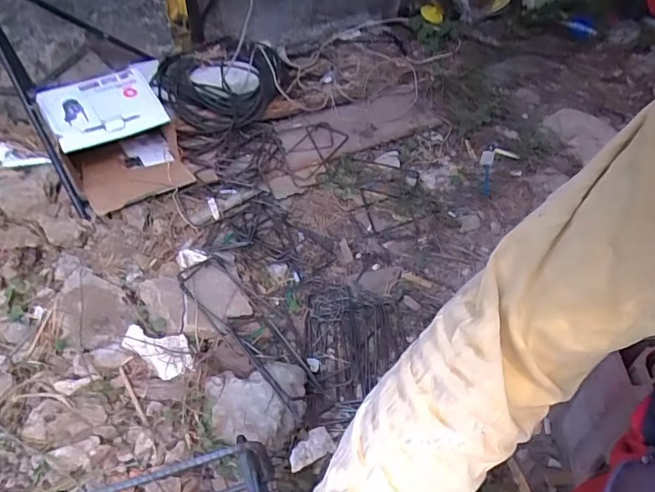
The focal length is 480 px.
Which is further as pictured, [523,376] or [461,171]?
[461,171]

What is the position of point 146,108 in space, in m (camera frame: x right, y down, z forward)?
(-0.367, -0.278, 0.978)

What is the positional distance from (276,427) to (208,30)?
1119 mm

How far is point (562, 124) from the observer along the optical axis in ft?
4.18

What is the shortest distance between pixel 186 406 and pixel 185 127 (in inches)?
27.15

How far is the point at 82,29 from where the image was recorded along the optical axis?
1.17 metres

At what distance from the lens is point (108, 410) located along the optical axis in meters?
0.74

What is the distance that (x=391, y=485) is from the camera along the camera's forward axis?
0.30 meters

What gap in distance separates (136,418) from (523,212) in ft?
2.92

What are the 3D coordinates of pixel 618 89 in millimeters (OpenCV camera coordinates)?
(886, -475, 1464)

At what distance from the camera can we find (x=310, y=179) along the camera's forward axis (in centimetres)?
113.0

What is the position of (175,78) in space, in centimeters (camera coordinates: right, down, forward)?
(-37.8, -41.6, 119.6)

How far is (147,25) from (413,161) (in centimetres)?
77.7

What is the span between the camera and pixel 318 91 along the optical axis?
1.29 m

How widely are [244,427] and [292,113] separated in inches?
30.95

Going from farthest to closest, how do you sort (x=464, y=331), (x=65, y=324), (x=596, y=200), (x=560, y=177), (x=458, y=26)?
1. (x=458, y=26)
2. (x=560, y=177)
3. (x=65, y=324)
4. (x=464, y=331)
5. (x=596, y=200)

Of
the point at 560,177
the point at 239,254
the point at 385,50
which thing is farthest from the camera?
the point at 385,50

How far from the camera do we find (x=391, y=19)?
65.39 inches

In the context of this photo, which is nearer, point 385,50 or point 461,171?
point 461,171

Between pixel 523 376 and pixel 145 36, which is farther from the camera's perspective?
pixel 145 36

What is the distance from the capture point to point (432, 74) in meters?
1.42

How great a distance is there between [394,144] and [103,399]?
83.4 cm

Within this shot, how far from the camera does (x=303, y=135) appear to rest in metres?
1.20
